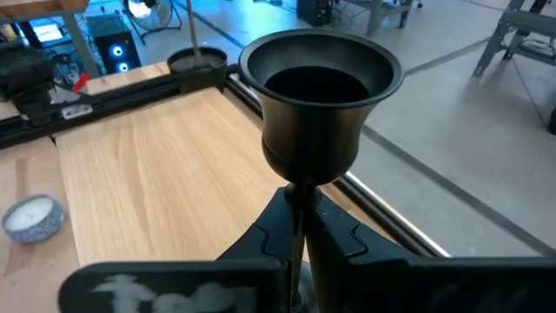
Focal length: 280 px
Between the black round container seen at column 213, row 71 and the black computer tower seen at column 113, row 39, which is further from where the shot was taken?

the black computer tower

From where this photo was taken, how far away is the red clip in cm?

57.1 cm

